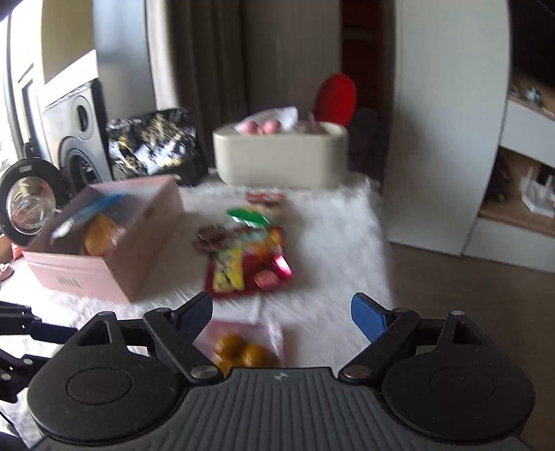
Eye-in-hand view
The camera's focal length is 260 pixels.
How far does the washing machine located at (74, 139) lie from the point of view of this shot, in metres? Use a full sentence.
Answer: The distance between the lens and the washing machine located at (74, 139) is 0.771 m.
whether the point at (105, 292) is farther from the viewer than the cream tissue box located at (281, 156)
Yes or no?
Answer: no
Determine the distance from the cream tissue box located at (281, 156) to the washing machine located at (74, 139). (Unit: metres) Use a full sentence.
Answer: Measured in 3D, the distance from the cream tissue box located at (281, 156) to the washing machine located at (74, 139) is 0.974 m.
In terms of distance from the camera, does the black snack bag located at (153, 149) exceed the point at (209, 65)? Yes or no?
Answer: no
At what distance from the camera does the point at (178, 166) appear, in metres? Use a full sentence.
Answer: Along the camera's viewing axis, the point at (178, 166) is 0.462 m out.
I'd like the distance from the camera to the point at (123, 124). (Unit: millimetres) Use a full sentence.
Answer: The estimated depth of the point at (123, 124) from the camera is 438 mm.
